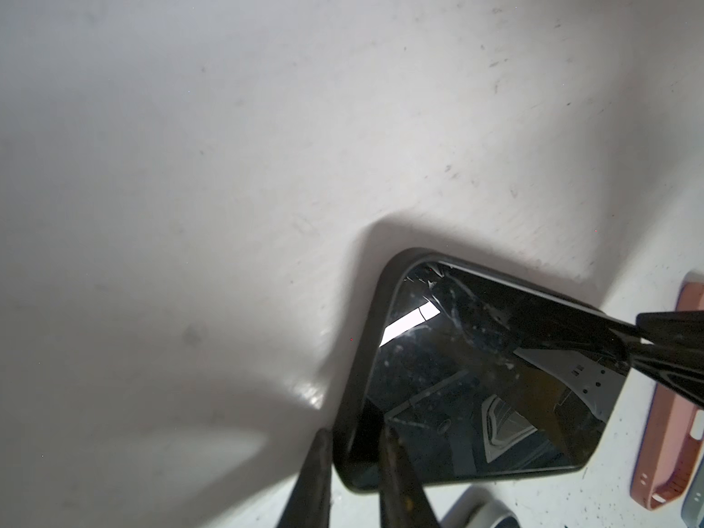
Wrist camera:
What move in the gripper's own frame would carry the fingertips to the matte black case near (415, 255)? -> 1.9 cm to the right; 5.0 cm up; 1.9 cm forward
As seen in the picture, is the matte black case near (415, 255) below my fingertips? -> no
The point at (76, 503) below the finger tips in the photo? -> yes
